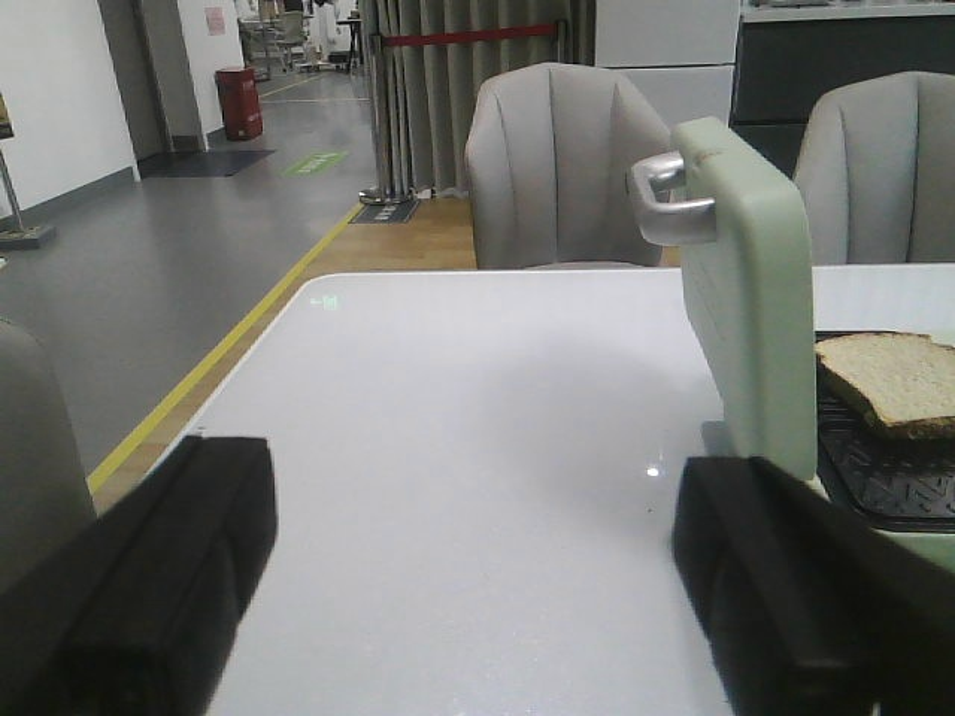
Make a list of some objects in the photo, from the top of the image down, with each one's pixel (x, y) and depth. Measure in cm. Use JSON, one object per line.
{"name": "gray upholstered chair", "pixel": [549, 149], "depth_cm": 173.3}
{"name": "gray upholstered chair", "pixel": [875, 173], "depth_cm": 130.0}
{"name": "green sandwich maker", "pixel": [739, 225], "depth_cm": 34.6}
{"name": "gray upholstered chair", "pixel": [20, 375], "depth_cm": 76.8}

